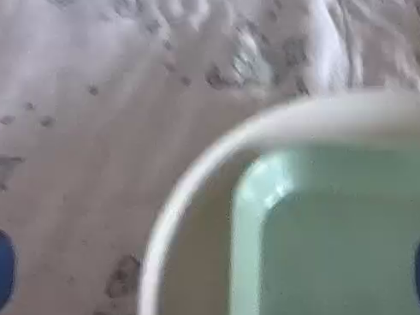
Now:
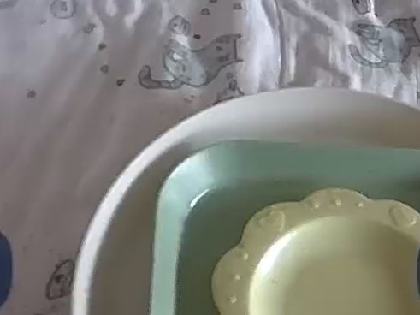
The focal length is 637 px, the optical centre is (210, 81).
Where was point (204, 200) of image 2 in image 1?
[280, 202]
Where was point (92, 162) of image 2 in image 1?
[158, 159]
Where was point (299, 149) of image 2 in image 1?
[371, 150]
